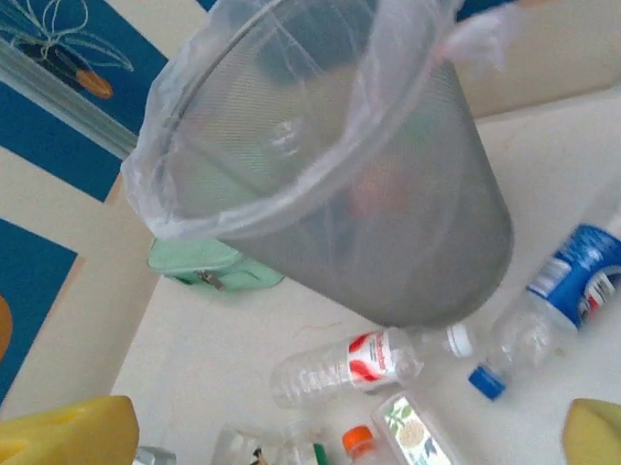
To place the blue-label bottle at pixel x=578, y=275 at the bin at pixel x=424, y=231, the robot would have to move it horizontally to the left in the image.
The vertical direction in the picture that takes the bin at pixel x=424, y=231 to the red-label bottle at pixel x=363, y=363 is down.
Compared with the blue-label bottle at pixel x=578, y=275, the red-label bottle at pixel x=363, y=363 sits to the left in the photo.
In image terms, the vertical direction the red-label bottle at pixel x=363, y=363 must move to reach the blue-label bottle at pixel x=578, y=275 is up.
